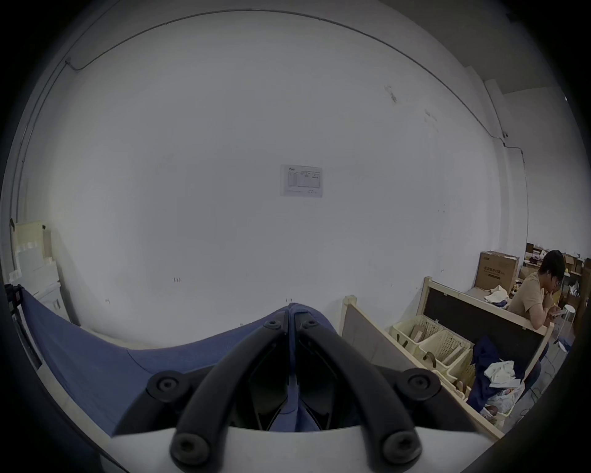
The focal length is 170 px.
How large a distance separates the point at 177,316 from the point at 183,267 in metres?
0.31

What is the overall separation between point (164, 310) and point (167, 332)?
0.16 metres

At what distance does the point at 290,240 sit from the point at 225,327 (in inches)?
24.23

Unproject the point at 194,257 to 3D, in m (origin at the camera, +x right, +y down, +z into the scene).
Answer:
(-0.507, 0.102, 0.785)

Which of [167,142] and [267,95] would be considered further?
[267,95]

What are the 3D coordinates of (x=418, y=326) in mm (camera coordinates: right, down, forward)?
(1014, 738, 1086)

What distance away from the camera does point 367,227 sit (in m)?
0.98

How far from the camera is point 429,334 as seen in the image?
3.222 feet

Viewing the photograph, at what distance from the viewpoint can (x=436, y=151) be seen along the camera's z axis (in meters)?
1.09

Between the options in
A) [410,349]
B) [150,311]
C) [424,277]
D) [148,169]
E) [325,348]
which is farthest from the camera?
[424,277]

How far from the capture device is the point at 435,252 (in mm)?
1189

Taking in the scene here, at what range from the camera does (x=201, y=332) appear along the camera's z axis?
32.41 inches

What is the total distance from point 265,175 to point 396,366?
1.00 m

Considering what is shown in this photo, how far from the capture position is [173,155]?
2.279 ft

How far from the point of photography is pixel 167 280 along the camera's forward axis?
75.7 cm

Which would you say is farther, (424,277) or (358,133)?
(424,277)

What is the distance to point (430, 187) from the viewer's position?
3.591 feet

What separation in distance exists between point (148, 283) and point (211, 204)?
0.59m

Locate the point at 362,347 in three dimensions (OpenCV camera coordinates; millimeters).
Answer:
(314, 521, 679)

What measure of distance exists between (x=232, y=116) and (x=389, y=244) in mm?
1204

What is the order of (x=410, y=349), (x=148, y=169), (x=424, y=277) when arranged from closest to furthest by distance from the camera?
(x=148, y=169) → (x=410, y=349) → (x=424, y=277)

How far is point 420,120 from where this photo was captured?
1.02m
